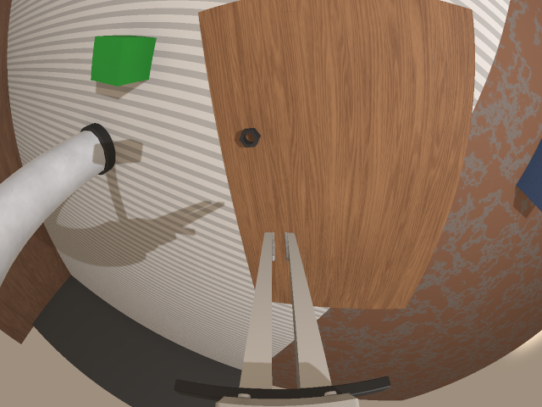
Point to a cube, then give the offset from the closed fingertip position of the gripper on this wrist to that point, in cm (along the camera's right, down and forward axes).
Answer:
(122,58), offset (-16.2, -17.5, -0.6)

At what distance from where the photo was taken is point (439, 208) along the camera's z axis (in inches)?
9.23

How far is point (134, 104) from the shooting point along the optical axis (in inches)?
9.98

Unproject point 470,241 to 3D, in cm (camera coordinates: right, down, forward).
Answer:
(111.0, 21.0, 91.9)

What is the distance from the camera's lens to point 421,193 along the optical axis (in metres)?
0.232

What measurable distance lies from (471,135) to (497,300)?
5.146 feet

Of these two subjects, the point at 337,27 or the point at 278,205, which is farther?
the point at 278,205

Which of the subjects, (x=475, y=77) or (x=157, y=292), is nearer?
(x=475, y=77)

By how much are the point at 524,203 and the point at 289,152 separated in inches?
57.38

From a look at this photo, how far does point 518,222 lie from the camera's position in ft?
2.492

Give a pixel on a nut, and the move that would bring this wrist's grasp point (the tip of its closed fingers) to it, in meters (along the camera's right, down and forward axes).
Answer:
(246, 141), offset (-0.033, -0.093, 0.071)

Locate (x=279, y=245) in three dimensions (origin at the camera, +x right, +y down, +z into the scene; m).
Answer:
(0.013, 0.061, 0.327)

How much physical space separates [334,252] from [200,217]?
20.4 centimetres

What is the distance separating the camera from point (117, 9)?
0.578ft

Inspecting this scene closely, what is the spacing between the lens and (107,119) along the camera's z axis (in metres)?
0.275

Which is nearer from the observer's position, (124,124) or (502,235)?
(124,124)

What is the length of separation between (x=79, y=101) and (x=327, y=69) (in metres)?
0.395

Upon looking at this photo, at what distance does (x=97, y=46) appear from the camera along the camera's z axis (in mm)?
160

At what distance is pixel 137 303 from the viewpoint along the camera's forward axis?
0.654 metres
